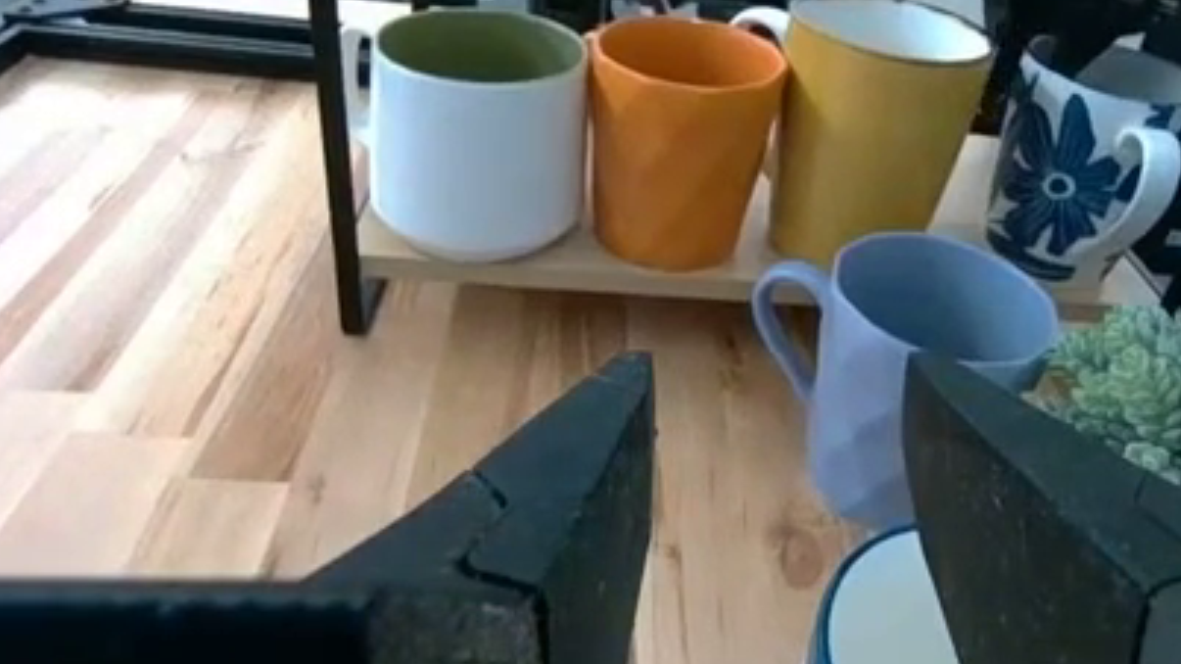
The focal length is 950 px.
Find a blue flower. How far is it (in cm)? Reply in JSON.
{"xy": [1085, 163], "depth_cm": 44.8}
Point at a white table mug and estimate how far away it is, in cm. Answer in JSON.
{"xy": [903, 650], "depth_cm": 22.3}
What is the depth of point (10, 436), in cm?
36.7
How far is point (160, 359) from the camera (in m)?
0.416
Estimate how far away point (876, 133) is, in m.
0.415
